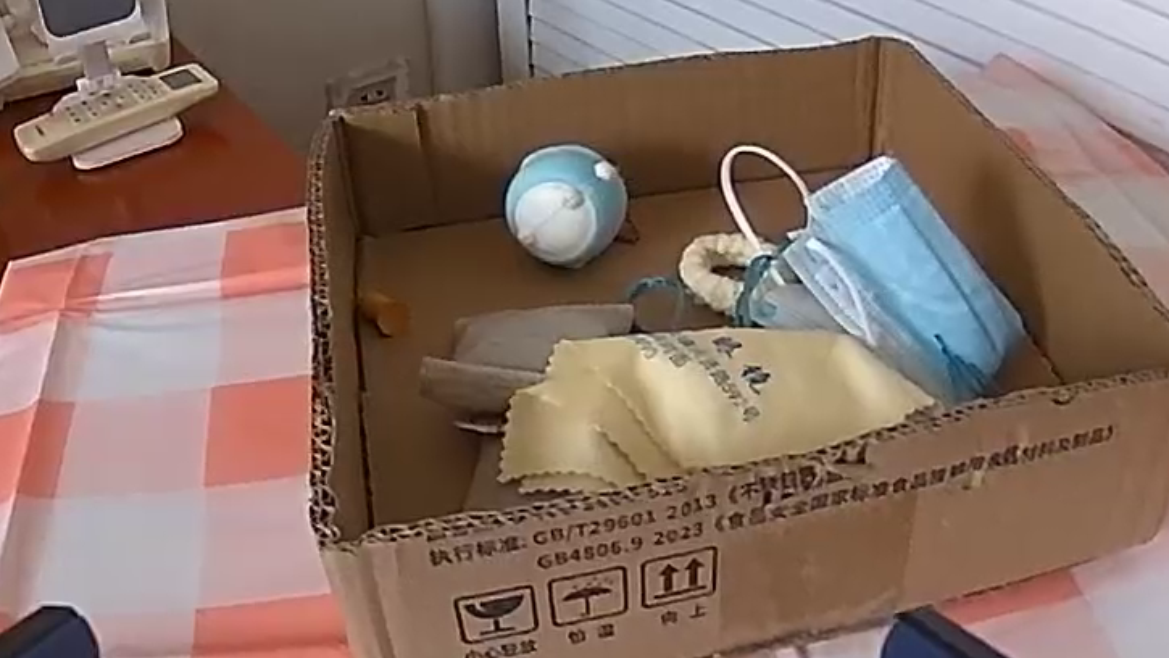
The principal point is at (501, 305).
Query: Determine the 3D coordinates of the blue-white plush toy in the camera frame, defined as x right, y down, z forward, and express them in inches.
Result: [1.0, -1.9, 17.6]
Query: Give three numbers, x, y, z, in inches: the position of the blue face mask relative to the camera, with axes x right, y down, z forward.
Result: [4.7, -0.9, 14.3]
